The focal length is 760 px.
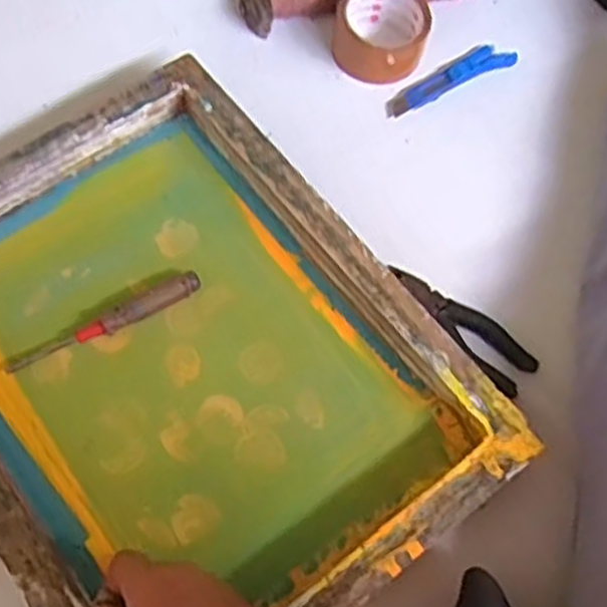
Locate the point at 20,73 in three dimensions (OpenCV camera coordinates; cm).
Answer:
(-27.8, -22.6, 72.6)

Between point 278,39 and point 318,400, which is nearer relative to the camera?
point 318,400

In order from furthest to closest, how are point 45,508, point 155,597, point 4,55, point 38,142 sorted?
1. point 4,55
2. point 38,142
3. point 45,508
4. point 155,597

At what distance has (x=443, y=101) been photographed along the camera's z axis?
2.411ft

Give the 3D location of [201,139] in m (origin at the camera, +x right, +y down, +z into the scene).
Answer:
(-0.094, -0.150, 0.685)

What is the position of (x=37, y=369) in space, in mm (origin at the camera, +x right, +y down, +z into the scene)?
(-213, 53, 600)

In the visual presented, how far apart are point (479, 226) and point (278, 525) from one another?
0.33 m

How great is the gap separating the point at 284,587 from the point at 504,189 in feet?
1.33

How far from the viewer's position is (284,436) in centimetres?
60.0

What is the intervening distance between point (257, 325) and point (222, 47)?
0.30 metres

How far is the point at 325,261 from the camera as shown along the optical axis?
2.073 ft

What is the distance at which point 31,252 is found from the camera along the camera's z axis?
2.072 ft

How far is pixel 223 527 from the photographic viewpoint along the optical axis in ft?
1.88

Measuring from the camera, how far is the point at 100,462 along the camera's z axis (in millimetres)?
585

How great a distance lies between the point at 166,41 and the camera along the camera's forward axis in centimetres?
75.1

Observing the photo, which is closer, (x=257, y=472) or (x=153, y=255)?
(x=257, y=472)

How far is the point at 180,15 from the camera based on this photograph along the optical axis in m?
0.76

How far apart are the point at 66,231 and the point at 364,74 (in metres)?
0.33

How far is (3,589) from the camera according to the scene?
54.5 cm

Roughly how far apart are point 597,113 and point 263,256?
348 millimetres

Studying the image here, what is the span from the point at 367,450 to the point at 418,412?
5.2 centimetres

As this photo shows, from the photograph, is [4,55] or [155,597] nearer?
[155,597]

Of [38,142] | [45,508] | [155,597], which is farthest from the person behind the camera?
[38,142]
